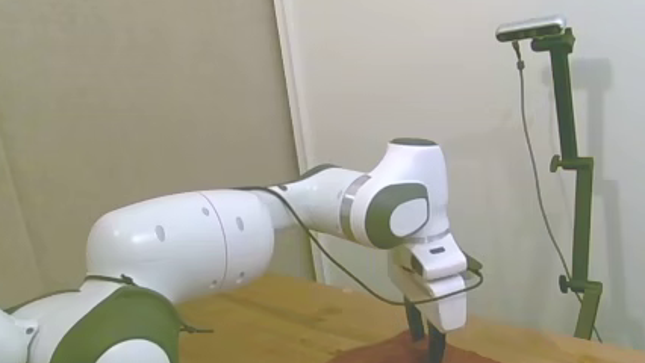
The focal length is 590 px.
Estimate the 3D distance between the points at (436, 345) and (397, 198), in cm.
26.5
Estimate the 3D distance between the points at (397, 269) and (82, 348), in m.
0.563
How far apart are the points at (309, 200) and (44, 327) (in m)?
0.384
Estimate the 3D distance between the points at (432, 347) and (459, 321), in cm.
9.3
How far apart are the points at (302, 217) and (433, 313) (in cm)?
22.7
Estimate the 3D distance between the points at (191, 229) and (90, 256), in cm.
9.4
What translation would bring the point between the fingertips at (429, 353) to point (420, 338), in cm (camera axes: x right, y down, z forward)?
-1.1, -1.9, 2.3
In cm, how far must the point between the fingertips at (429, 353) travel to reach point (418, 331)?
3.7
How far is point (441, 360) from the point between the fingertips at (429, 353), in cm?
4.0
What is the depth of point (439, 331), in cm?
86.4
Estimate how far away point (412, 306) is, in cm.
93.2
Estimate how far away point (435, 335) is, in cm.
86.4
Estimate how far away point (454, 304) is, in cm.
79.8
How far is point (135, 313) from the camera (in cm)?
48.8
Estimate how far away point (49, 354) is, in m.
0.475
